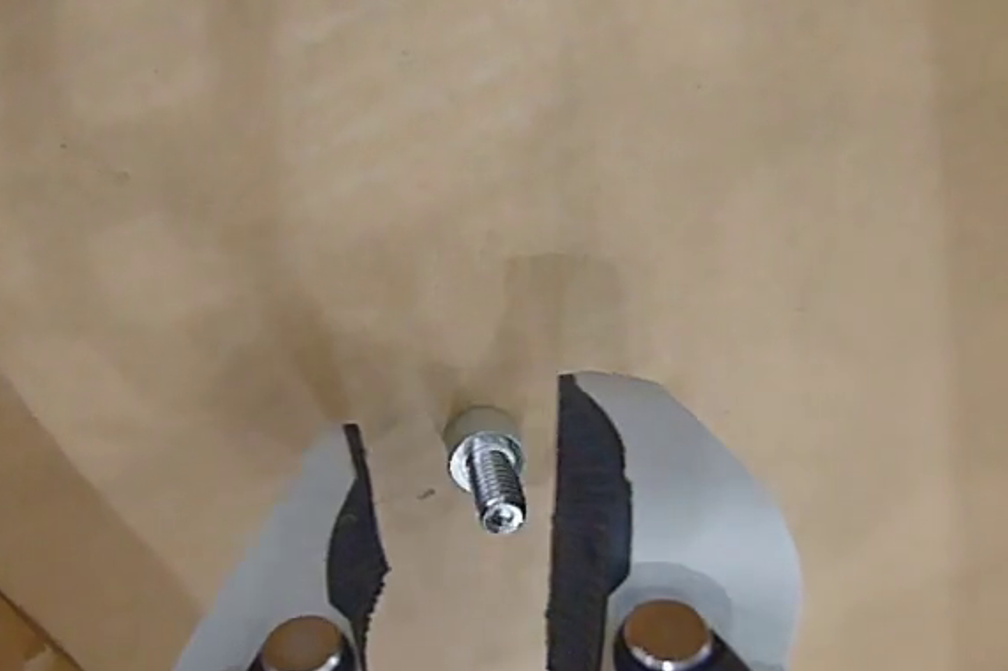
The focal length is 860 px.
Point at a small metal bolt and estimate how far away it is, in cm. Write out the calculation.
Pixel: (486, 440)
Endpoints: (477, 409), (498, 534)
Size in pixels = sqrt((498 - 477)**2 + (534 - 409)**2) = 127 px
Physical size ~ 2.0 cm
Distance from the camera = focal length * physical size / size in pixels = 860 * 2.0 / 127 = 13.5 cm
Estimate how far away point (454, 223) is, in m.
0.121
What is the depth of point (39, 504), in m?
0.132
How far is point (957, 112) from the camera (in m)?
0.126
